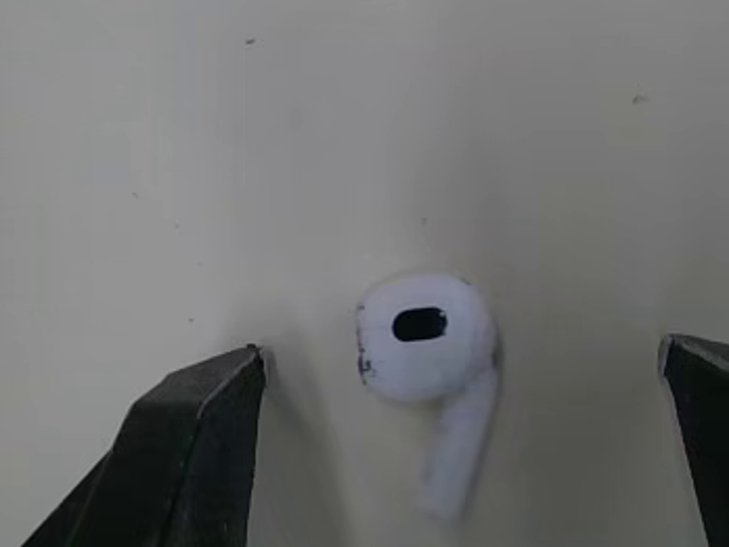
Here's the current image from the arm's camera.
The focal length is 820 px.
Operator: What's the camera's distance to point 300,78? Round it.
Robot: Somewhere near 10 centimetres.
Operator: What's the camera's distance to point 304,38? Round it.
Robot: Somewhere near 10 centimetres.
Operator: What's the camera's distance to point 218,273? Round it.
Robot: Somewhere near 10 centimetres.
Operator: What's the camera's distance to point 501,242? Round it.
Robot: Somewhere near 10 centimetres.
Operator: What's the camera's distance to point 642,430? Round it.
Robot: Somewhere near 10 centimetres.
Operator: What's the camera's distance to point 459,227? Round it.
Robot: Somewhere near 10 centimetres.
